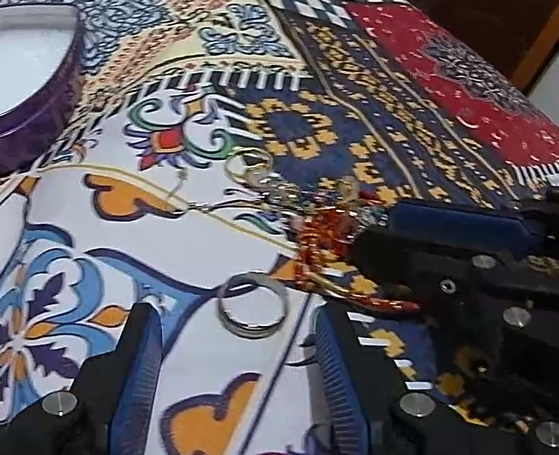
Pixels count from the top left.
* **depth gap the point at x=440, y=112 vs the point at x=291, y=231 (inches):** 4.1
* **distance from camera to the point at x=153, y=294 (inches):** 5.3
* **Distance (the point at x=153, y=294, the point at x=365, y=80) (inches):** 7.3
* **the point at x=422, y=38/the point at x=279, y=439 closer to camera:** point at x=279, y=439
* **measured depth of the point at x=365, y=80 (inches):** 10.1
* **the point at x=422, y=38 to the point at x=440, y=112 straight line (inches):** 4.3
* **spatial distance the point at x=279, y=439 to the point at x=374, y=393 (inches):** 1.4
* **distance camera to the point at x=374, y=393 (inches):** 3.3
